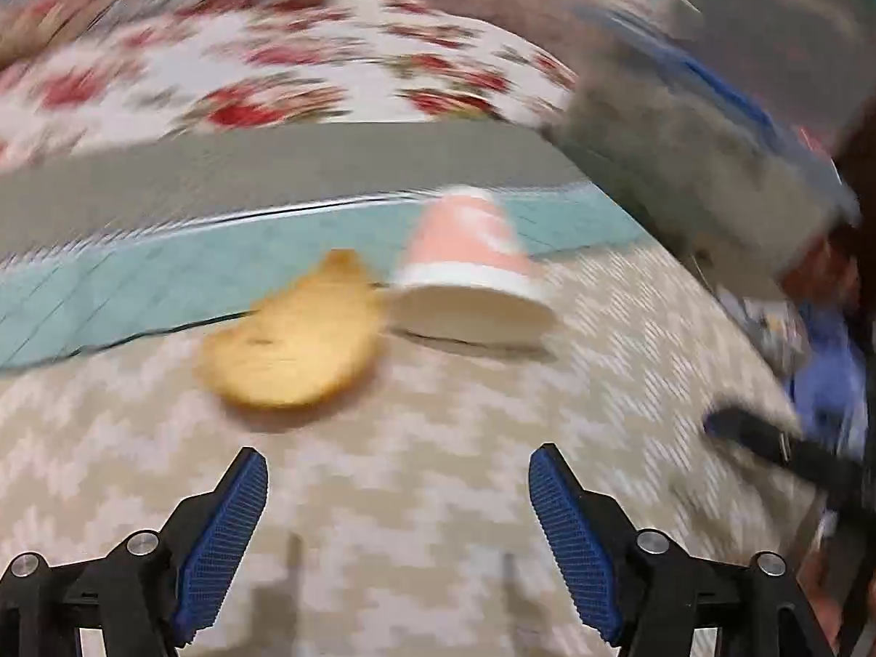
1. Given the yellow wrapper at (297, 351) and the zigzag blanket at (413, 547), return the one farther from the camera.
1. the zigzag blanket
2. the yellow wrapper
2. the yellow wrapper
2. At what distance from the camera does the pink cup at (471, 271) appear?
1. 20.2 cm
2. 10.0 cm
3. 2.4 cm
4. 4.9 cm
1. 20.2 cm
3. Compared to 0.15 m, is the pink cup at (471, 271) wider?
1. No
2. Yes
1. No
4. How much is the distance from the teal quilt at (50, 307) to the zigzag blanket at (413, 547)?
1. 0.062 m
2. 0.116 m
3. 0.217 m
3. 0.217 m
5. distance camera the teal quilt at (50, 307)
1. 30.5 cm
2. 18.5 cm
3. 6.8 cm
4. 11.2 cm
2. 18.5 cm
